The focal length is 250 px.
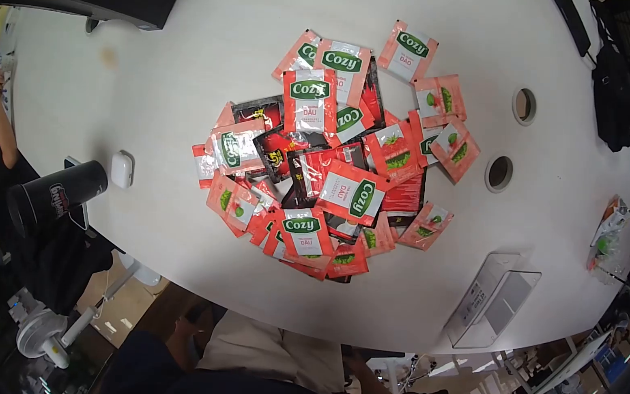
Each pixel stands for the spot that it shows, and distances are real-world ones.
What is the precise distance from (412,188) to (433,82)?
14.7 cm

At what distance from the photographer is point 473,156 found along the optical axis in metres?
0.313

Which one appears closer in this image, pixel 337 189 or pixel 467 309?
pixel 337 189

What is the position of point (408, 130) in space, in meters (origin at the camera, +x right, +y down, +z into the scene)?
(0.122, -0.084, 0.300)

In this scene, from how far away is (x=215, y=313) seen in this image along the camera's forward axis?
0.868 m

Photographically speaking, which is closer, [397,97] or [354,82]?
[354,82]

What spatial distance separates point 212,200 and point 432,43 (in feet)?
1.252

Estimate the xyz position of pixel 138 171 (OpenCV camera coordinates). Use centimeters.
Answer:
(-29.6, -3.3, 34.1)

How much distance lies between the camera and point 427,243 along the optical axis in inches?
14.31

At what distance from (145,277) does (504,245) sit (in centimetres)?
179.8

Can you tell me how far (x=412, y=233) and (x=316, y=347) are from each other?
400mm

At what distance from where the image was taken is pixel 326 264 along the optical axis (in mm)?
358

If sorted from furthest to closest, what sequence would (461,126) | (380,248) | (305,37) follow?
(380,248) → (461,126) → (305,37)

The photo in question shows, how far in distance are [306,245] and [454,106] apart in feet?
0.907

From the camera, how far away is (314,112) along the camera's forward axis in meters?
0.286

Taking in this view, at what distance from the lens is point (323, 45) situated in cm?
26.1

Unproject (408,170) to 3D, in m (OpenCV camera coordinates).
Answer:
(0.123, -0.033, 0.312)

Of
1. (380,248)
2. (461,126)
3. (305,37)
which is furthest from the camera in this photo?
(380,248)

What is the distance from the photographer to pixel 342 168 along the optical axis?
301 millimetres

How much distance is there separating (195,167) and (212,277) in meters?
0.201

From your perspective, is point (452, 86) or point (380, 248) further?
point (380, 248)

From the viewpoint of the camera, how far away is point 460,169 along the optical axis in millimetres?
316

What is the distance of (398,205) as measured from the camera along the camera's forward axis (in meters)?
0.338
